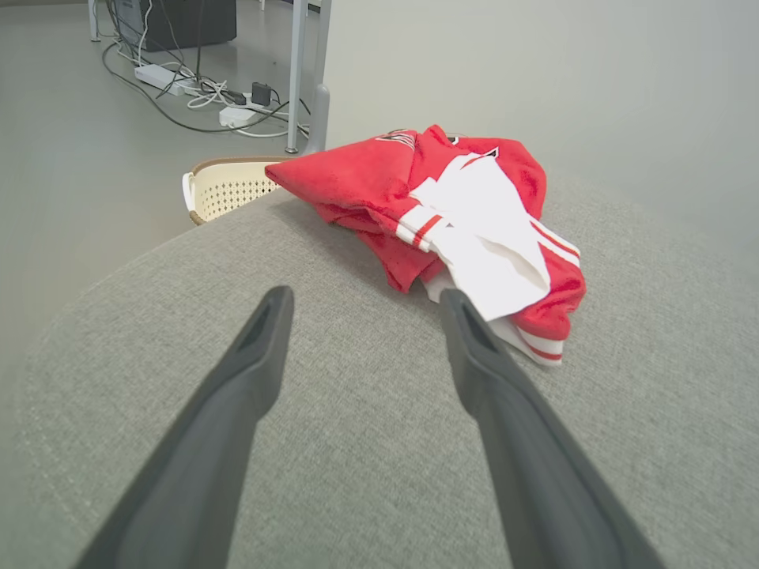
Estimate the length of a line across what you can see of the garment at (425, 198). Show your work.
True size ~ 16.6 cm
Edges: (331, 150), (583, 280)
Apparent size = sqrt((583 - 331)**2 + (280 - 150)**2) = 284 px
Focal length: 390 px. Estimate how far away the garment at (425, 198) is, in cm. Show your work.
Distance from the camera = focal length * true size / apparent size = 390 * 16.6 / 284 = 22.8 cm
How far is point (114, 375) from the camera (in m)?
0.17
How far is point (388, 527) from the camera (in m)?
0.14
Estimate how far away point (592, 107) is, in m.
0.62
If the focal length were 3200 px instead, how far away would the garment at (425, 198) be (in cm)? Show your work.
Distance from the camera = focal length * true size / apparent size = 3200 * 16.6 / 284 = 187.0 cm
